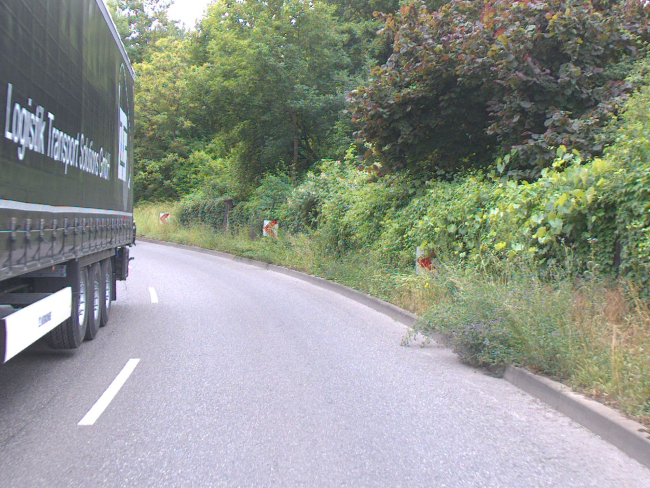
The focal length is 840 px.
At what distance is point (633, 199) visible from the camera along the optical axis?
8.50 meters

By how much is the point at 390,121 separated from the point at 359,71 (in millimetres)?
15463

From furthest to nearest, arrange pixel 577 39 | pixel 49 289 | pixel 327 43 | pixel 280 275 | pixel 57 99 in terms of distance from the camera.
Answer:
pixel 327 43 → pixel 280 275 → pixel 577 39 → pixel 49 289 → pixel 57 99

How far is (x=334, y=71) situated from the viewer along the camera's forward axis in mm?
29314

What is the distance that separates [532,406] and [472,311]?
2.20 metres

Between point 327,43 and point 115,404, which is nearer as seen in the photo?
point 115,404

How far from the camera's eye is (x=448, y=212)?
13735mm

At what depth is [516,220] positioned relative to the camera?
1025 cm

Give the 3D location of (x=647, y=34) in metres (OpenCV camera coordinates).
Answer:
(5.12, -3.17, 13.06)

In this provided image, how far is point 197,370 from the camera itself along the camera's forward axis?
28.9 feet

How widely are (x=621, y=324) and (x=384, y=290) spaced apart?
22.4ft

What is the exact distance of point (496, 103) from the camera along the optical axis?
13.4 meters

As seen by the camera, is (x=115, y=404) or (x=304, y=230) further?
(x=304, y=230)

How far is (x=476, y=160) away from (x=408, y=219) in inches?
76.2

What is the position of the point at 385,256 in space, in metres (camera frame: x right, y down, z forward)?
(1.20, 0.23, 16.53)

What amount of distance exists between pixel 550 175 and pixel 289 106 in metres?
18.5

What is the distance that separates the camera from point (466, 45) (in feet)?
47.3

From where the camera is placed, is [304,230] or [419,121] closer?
[419,121]

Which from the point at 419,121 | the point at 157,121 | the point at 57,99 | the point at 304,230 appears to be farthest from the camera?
the point at 157,121

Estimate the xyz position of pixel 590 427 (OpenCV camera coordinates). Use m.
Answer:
(2.00, 1.31, 6.27)

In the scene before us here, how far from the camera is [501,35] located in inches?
511

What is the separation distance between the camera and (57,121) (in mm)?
6639

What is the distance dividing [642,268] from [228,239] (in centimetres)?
2333
